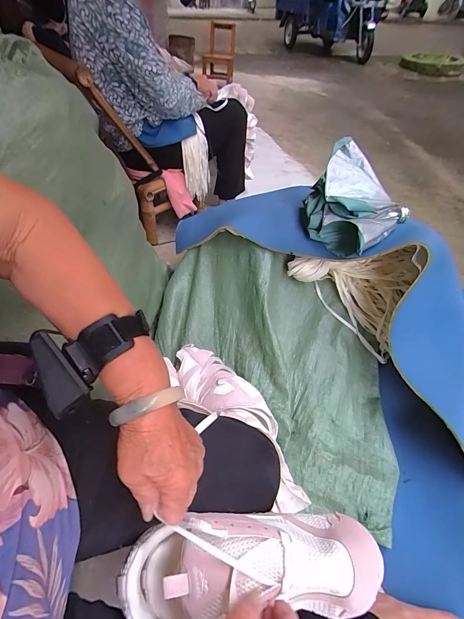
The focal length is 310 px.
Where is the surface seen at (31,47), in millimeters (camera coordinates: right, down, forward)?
(-360, -468, 555)

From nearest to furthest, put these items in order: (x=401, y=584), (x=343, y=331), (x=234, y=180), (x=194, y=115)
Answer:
(x=401, y=584), (x=343, y=331), (x=194, y=115), (x=234, y=180)

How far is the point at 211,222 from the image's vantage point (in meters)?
0.932

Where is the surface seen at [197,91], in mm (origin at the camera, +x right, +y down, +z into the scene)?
(-112, -705, 1004)

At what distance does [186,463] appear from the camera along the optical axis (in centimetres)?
25.9

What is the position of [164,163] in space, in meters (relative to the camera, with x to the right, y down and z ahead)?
(-0.233, -0.509, 1.079)

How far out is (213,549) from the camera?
284mm

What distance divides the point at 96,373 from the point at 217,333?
0.587 meters

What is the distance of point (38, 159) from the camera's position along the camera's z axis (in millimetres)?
439

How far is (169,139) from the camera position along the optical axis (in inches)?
39.98

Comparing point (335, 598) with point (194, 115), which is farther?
point (194, 115)

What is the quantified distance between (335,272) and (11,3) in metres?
2.629

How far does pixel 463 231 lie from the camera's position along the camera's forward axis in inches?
56.85

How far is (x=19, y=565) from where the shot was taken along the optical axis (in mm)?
215

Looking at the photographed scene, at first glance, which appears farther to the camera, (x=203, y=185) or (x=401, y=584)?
(x=203, y=185)

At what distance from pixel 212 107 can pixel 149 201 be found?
1.298 ft

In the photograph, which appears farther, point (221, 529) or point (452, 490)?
point (452, 490)

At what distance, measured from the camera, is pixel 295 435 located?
2.354ft

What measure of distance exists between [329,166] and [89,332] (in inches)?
27.08

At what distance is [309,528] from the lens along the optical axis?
33.4 centimetres

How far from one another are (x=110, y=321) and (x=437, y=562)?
0.743 meters

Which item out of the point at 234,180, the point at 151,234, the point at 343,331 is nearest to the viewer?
the point at 343,331

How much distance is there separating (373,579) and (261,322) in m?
0.531
